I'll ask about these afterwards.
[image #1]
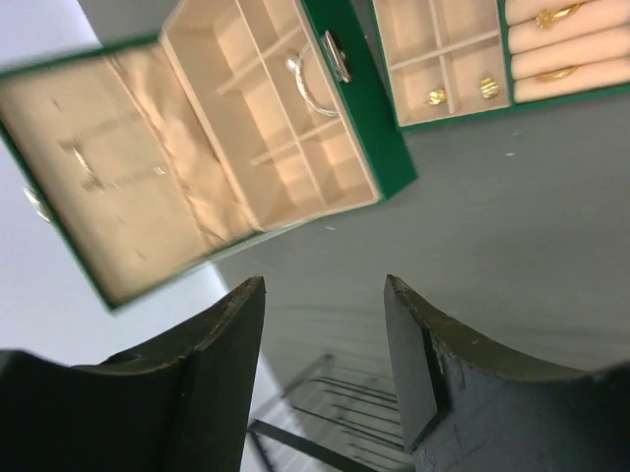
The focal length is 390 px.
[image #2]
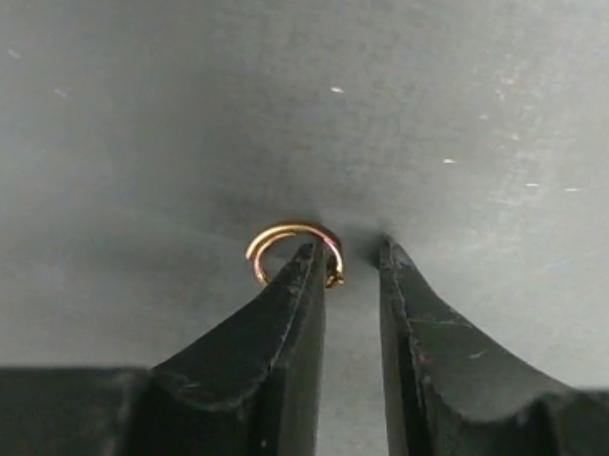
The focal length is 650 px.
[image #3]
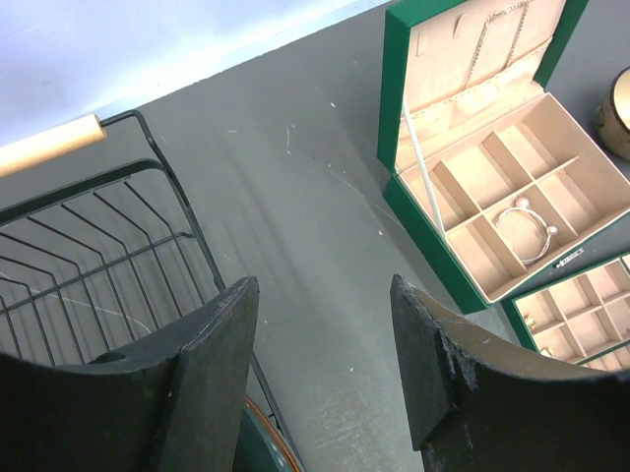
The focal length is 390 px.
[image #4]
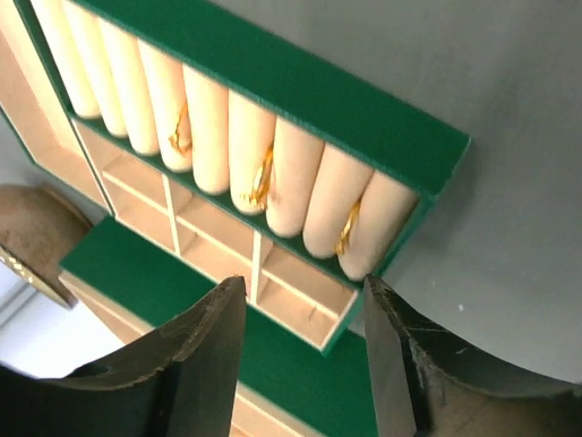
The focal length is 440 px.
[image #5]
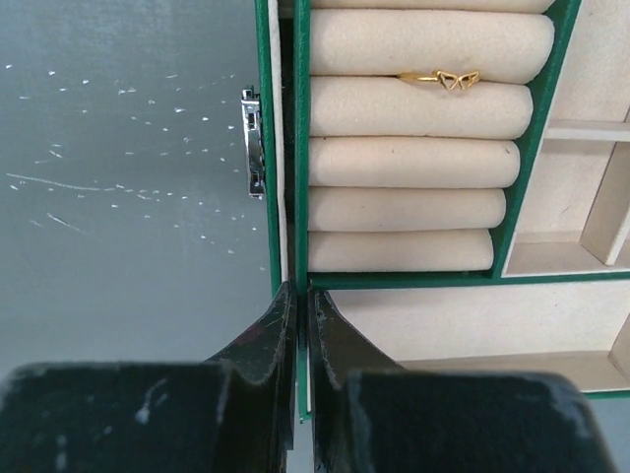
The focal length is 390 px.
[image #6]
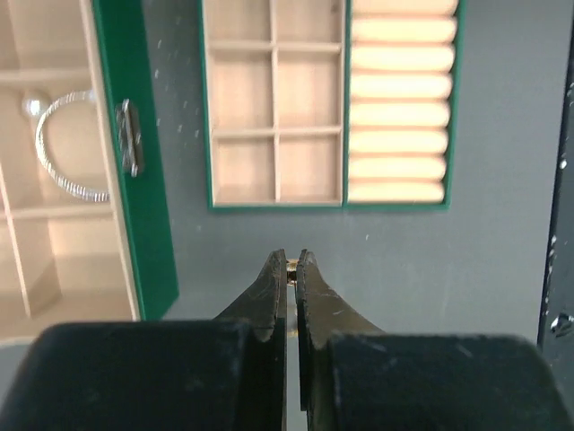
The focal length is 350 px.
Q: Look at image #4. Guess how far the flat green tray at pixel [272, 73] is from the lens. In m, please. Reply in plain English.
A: I'd estimate 0.12 metres.
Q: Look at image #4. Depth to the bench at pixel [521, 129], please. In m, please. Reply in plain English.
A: About 0.11 metres.
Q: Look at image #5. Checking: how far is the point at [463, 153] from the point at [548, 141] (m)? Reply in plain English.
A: Best guess: 0.04 metres.
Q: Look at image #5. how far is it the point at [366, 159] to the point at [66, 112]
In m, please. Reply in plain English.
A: The distance is about 0.14 metres.
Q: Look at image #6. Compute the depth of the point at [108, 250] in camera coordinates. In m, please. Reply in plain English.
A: I'd say 0.25 metres.
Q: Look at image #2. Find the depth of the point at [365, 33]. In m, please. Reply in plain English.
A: The point at [365, 33] sits about 0.12 metres away.
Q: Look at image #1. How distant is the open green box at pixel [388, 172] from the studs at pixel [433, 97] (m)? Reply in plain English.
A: roughly 0.07 metres
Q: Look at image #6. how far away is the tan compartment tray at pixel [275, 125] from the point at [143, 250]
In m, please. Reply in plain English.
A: About 0.11 metres apart.
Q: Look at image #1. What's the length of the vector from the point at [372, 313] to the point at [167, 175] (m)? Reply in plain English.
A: Somewhere around 0.28 metres.
